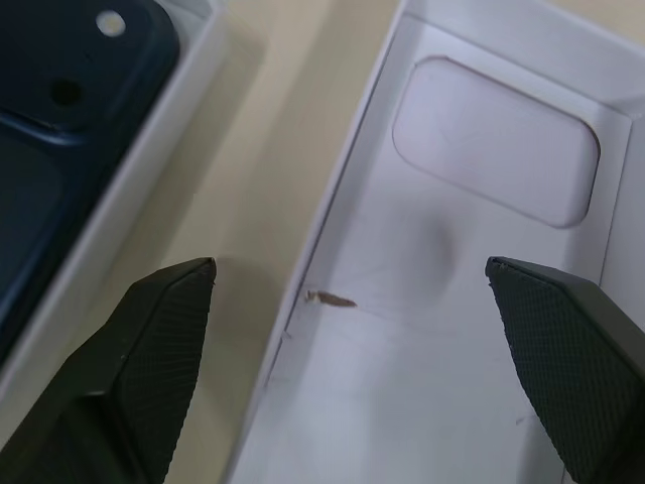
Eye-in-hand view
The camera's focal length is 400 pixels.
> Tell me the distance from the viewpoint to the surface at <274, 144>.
Approximately 0.115 m
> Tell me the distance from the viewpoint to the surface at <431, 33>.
Approximately 0.131 m
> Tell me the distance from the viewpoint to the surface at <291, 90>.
Approximately 0.119 m
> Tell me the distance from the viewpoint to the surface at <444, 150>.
Approximately 0.123 m
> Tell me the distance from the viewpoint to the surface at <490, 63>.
Approximately 0.133 m
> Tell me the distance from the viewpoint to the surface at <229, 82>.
Approximately 0.116 m
